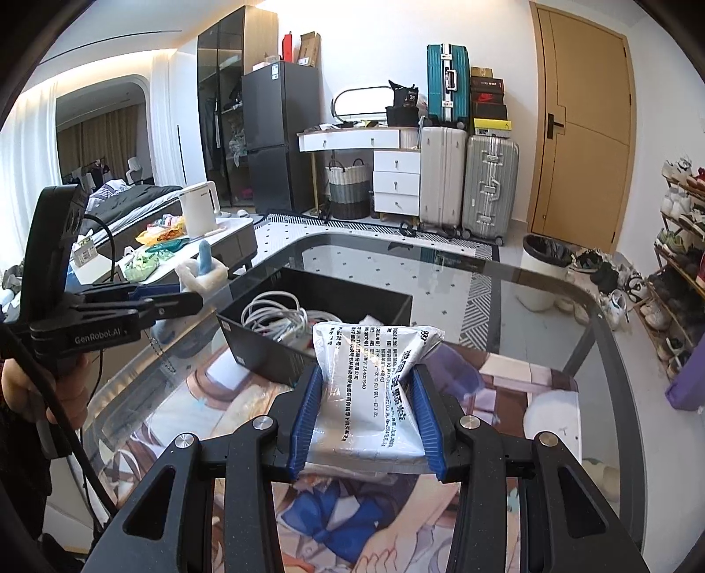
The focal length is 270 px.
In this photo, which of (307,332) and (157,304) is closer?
(157,304)

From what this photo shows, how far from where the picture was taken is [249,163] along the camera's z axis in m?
2.12

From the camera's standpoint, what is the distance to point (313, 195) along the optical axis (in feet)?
7.55

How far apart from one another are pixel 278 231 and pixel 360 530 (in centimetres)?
207.2

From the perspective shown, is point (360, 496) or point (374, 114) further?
point (374, 114)

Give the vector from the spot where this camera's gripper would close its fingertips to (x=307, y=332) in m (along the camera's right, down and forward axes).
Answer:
(-0.066, -0.006, 0.166)

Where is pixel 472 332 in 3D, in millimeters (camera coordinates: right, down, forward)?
(153, 39, 366)

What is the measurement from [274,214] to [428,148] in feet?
4.96

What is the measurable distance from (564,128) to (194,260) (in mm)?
2441

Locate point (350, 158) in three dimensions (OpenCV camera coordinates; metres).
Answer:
(-0.137, -1.335, 2.204)

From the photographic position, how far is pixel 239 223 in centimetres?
107.3

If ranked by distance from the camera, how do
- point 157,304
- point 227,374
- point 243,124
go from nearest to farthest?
point 157,304
point 227,374
point 243,124

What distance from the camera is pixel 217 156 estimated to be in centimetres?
231.0

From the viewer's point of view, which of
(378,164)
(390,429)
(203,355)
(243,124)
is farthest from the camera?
(243,124)

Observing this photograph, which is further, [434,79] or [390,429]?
[434,79]

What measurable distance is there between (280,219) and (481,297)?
2147mm

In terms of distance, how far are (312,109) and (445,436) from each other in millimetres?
2644

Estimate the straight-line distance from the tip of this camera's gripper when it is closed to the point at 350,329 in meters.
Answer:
0.03

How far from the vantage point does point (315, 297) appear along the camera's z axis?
342mm

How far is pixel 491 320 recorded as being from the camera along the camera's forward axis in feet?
1.26

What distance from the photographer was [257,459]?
0.06 meters

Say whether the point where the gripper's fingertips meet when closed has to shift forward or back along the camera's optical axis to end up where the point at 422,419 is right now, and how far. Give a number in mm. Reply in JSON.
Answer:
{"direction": "back", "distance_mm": 34}

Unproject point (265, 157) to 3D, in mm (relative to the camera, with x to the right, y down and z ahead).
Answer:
(-888, -1309, 2014)

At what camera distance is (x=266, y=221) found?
7.231 feet

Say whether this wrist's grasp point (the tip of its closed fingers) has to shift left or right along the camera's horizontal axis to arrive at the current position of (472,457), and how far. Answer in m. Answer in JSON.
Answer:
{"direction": "right", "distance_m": 0.029}

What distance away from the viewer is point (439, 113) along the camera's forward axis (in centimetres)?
141.2

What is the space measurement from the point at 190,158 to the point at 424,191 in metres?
2.77
